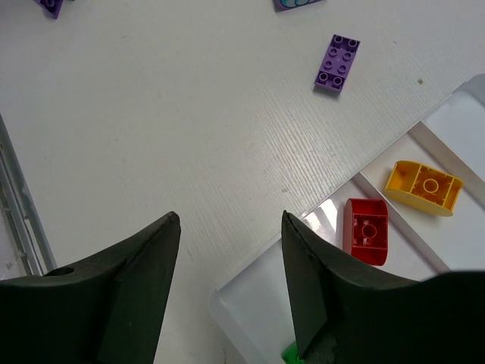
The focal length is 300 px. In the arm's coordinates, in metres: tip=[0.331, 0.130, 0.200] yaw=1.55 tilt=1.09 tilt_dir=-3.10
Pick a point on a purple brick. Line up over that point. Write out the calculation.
Purple brick: at (341, 53)
Going straight down, the gripper lands at: (257, 233)
Offset right in the image ≈ 0.097 m
Offset up in the image ≈ 0.198 m
Image right, in the arm's axes = (cos(yaw), sin(yaw)) = (cos(1.55), sin(1.55)) = (0.021, 1.000)
Image up, in the arm's axes = (-sin(yaw), cos(yaw)) = (-1.000, 0.021)
Move = offset right × image right + offset up × image up = 0.097 × (0.021, 1.000) + 0.198 × (-1.000, 0.021) = (-0.196, 0.101) m
Target = tip + move = (0.331, 0.130) + (-0.196, 0.101) = (0.135, 0.231) m
Distance to move = √((-0.196)² + 0.101²) = 0.220 m
Lined up to begin with (within 0.02 m)? 0.220 ≥ 0.02, so no
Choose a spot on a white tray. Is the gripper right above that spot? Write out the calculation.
White tray: at (428, 244)
Going straight down, the gripper lands at: (257, 233)
Offset right in the image ≈ 0.176 m
Offset up in the image ≈ -0.011 m
Image right, in the arm's axes = (cos(yaw), sin(yaw)) = (cos(1.55), sin(1.55)) = (0.021, 1.000)
Image up, in the arm's axes = (-sin(yaw), cos(yaw)) = (-1.000, 0.021)
Move = offset right × image right + offset up × image up = 0.176 × (0.021, 1.000) + (-0.011) × (-1.000, 0.021) = (0.015, 0.176) m
Target = tip + move = (0.331, 0.130) + (0.015, 0.176) = (0.346, 0.306) m
Distance to move = √(0.015² + 0.176²) = 0.177 m
Lined up (within 0.02 m)? 0.177 ≥ 0.02, so no
